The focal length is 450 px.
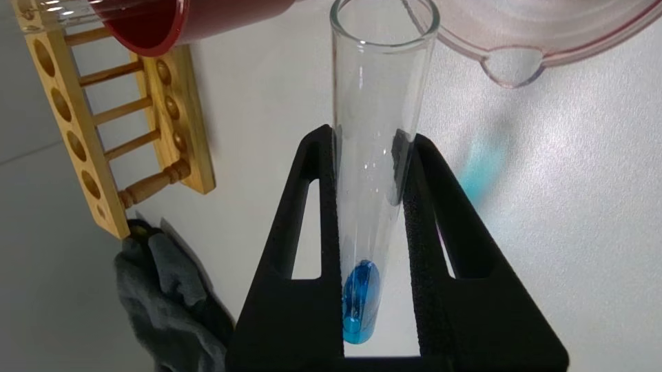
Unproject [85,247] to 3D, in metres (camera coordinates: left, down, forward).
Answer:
(0.305, 0.076, 0.555)

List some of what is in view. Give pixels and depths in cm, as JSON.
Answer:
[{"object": "container", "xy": [574, 19], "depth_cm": 15.0}]

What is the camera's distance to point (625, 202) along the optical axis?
16.9cm

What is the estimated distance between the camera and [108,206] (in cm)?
30.2

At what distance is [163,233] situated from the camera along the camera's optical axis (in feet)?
1.590

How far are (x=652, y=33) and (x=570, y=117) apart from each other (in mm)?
39

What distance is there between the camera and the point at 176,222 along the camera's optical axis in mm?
468

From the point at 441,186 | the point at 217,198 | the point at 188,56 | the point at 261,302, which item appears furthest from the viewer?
the point at 217,198

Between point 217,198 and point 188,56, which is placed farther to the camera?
point 217,198

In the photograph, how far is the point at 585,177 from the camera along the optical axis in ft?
0.572

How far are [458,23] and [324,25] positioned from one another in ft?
0.240

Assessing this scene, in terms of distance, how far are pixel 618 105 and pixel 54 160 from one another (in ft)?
1.713

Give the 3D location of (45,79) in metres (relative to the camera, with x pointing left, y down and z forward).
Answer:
(0.175, -0.065, 0.267)

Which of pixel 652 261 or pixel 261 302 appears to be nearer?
pixel 261 302

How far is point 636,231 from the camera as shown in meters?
0.172

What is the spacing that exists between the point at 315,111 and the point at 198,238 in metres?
0.248

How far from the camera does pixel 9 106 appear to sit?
431 mm

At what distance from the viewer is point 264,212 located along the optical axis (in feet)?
1.129
